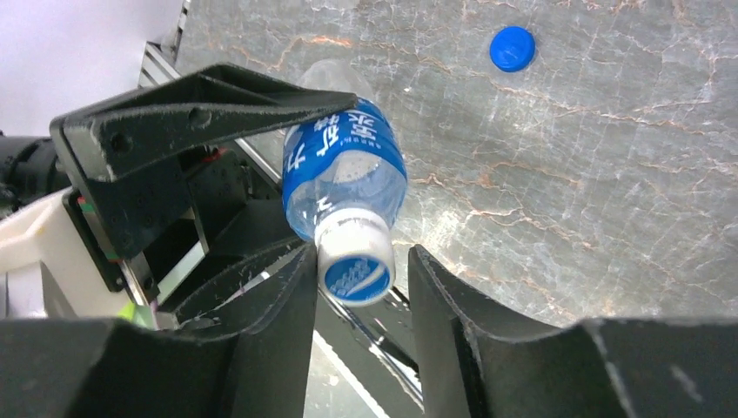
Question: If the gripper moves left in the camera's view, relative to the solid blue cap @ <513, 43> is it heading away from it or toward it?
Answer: Away from it

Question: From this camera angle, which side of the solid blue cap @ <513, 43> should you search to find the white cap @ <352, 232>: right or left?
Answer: Left

